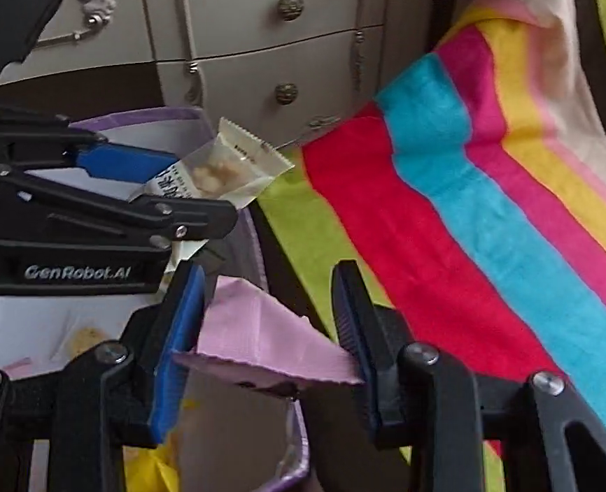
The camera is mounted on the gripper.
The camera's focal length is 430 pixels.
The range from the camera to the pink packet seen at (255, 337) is 10.1 cm.
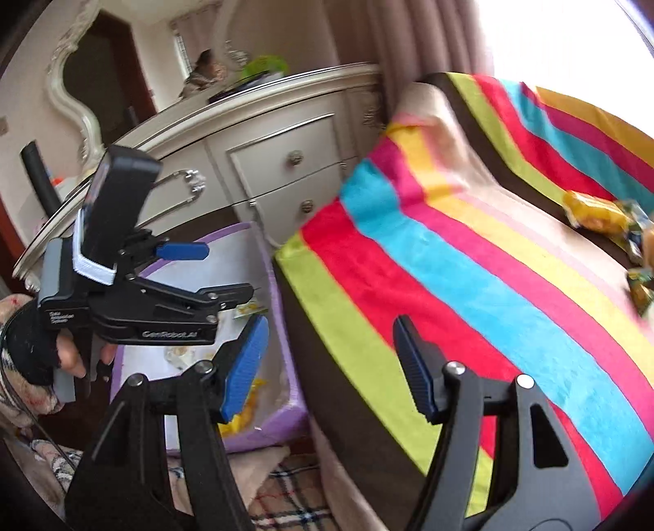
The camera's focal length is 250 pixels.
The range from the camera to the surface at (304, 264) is 29.5 cm.
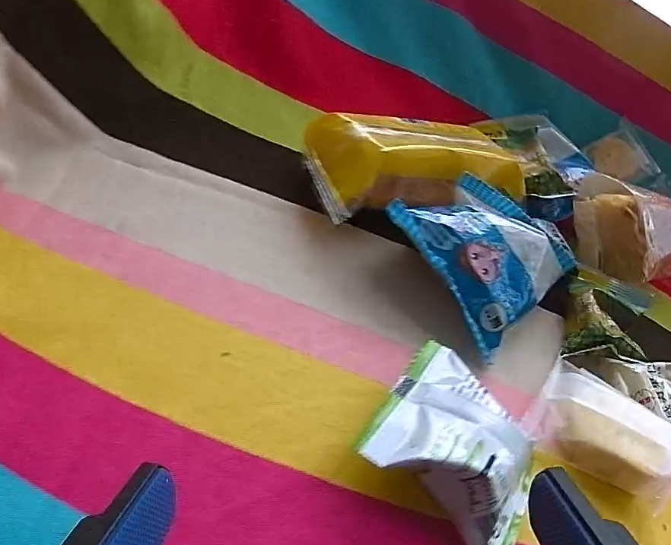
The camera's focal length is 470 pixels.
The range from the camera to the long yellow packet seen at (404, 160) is 21.2 cm.
